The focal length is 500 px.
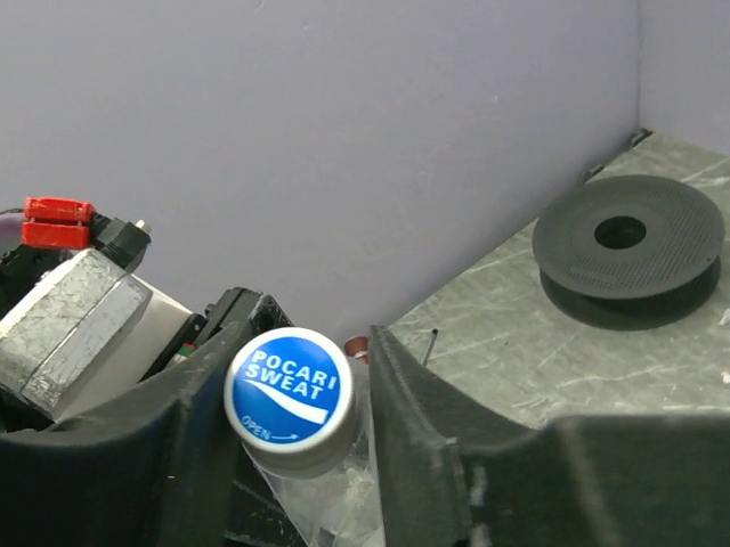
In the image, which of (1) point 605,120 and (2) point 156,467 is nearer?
(2) point 156,467

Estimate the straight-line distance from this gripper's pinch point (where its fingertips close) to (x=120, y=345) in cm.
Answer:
6.0

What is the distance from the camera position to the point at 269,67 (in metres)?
0.514

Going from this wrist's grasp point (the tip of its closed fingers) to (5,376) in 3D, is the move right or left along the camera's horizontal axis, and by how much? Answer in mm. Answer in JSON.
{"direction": "left", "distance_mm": 75}

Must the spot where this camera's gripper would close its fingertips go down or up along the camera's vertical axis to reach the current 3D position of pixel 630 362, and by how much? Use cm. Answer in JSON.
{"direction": "down", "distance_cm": 8.3}

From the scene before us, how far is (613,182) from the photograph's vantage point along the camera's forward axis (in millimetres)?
668

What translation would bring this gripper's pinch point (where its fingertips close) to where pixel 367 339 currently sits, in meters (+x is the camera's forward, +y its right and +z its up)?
(0.585, 0.020, -0.079)

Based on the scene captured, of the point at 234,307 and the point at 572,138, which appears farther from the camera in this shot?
the point at 572,138

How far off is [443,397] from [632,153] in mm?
820

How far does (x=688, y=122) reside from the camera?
73.7 centimetres

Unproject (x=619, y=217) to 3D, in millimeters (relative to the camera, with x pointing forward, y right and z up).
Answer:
(631, 312, 69)

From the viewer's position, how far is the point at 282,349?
0.363ft

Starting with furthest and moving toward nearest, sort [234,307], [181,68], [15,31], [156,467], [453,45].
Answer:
[453,45] > [181,68] > [15,31] > [234,307] > [156,467]

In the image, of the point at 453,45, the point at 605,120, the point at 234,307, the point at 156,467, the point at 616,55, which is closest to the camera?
the point at 156,467

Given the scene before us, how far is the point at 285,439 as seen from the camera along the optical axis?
0.330 ft

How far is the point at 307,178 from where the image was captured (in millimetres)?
595

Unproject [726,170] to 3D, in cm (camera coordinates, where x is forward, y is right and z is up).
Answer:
(69.3, 48.1, 13.8)

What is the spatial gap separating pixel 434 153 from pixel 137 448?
2.095ft

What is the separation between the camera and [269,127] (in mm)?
544

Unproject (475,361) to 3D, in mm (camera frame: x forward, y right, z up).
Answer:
(655, 141, -115)

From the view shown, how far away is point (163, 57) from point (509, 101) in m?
0.441

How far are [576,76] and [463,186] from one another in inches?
8.44

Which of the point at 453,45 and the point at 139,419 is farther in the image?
the point at 453,45

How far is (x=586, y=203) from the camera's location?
2.176ft

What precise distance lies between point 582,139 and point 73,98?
686 millimetres

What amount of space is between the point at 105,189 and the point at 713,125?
782 millimetres

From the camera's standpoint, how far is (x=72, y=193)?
0.485 meters
